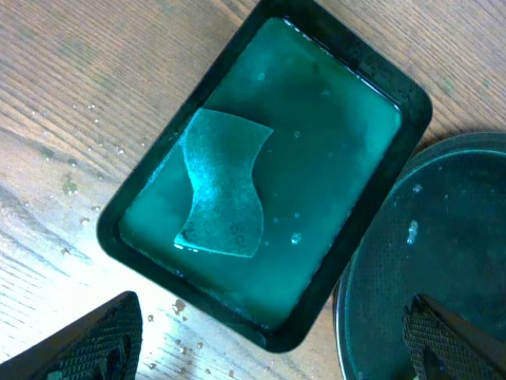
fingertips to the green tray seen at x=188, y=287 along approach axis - 15.2cm
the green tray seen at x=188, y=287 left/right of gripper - Left
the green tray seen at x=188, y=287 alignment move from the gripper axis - Left by 7.1cm, then down by 12.8cm
